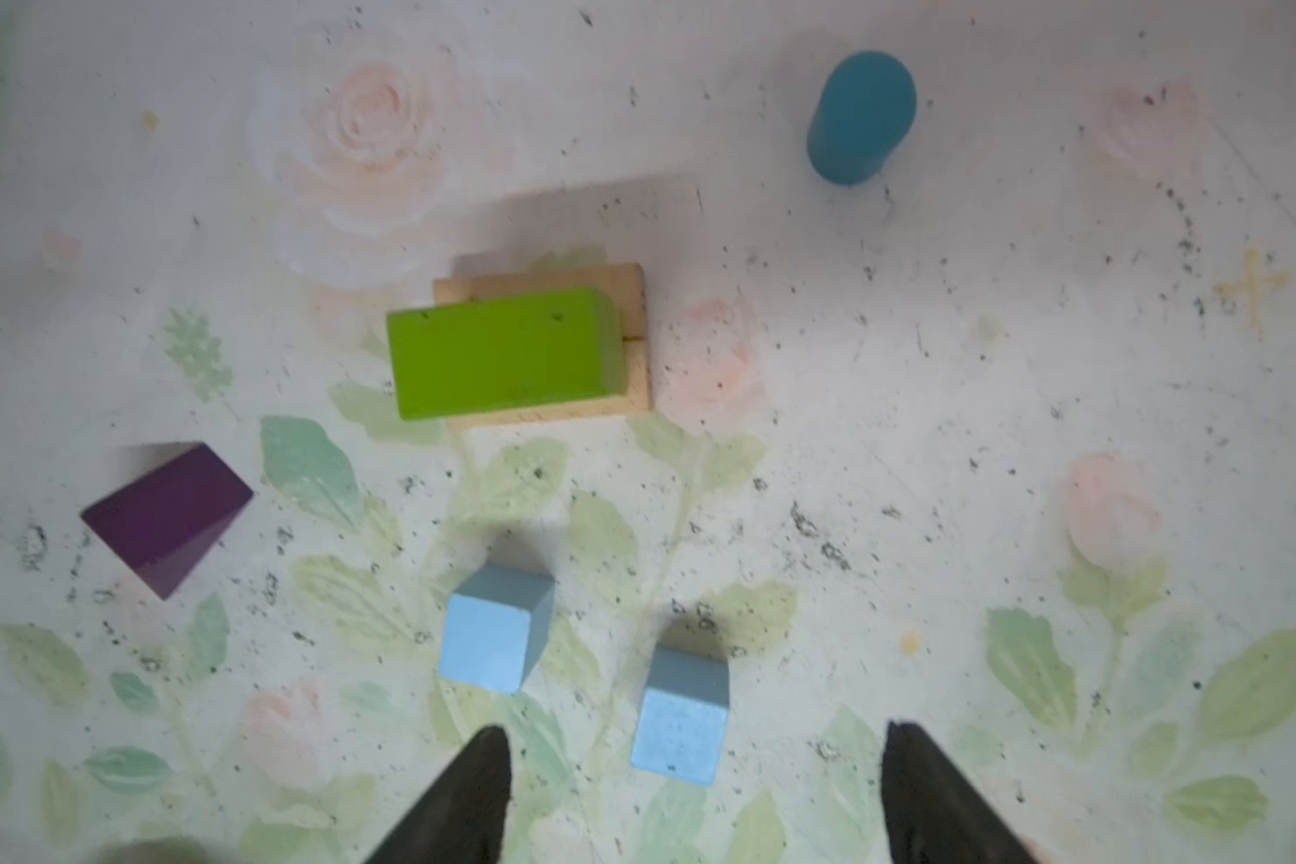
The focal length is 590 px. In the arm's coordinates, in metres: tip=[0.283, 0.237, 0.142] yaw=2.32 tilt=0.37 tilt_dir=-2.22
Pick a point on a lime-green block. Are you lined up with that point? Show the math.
Lime-green block: at (530, 350)
Going straight down, the gripper lands at: (714, 526)
Gap right in the picture ≈ -0.049 m
Gap up in the picture ≈ 0.062 m
Picture right, in the arm's axes = (cos(yaw), sin(yaw)) = (cos(2.32), sin(2.32)) = (-0.681, 0.732)
Picture up, in the arm's axes = (-sin(yaw), cos(yaw)) = (-0.732, -0.681)
Move = gap right × picture right + gap up × picture up = -0.049 × (-0.681, 0.732) + 0.062 × (-0.732, -0.681) = (-0.012, -0.078) m
Goal = tip + move = (0.283, 0.237) + (-0.012, -0.078) = (0.271, 0.159) m
Distance to move = √((-0.012)² + (-0.078)²) = 0.079 m
Lined up (within 0.02 m)? 0.079 ≥ 0.02, so no
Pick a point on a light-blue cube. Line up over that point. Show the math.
Light-blue cube: at (495, 638)
Going straight down, the gripper lands at: (714, 526)
Gap right in the picture ≈ -0.074 m
Gap up in the picture ≈ -0.030 m
Picture right, in the arm's axes = (cos(yaw), sin(yaw)) = (cos(2.32), sin(2.32)) = (-0.681, 0.732)
Picture up, in the arm's axes = (-sin(yaw), cos(yaw)) = (-0.732, -0.681)
Move = gap right × picture right + gap up × picture up = -0.074 × (-0.681, 0.732) + (-0.030) × (-0.732, -0.681) = (0.072, -0.034) m
Goal = tip + move = (0.283, 0.237) + (0.072, -0.034) = (0.355, 0.203) m
Distance to move = √(0.072² + (-0.034)²) = 0.080 m
Lined up already (within 0.02 m)? 0.080 ≥ 0.02, so no
